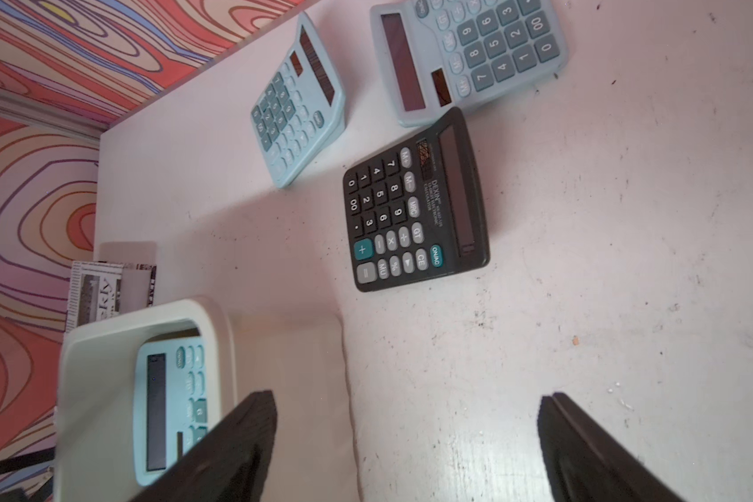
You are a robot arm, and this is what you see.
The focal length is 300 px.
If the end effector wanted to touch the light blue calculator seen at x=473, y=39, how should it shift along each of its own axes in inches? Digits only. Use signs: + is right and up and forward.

[2.0, 4.6, 9.5]

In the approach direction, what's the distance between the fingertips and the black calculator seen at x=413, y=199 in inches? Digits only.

7.2

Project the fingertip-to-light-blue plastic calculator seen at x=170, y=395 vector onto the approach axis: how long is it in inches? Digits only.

5.0

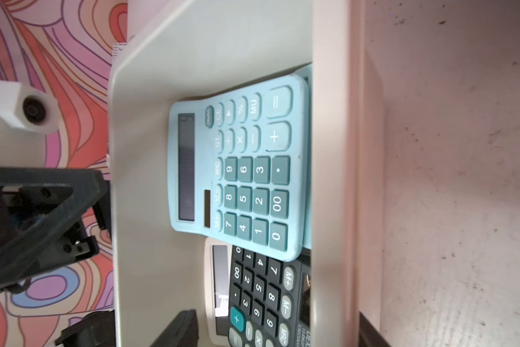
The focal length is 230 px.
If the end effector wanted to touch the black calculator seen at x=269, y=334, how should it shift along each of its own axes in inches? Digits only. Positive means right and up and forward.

[-0.2, -3.3, 2.1]

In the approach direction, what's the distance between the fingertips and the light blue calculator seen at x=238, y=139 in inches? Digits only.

4.0

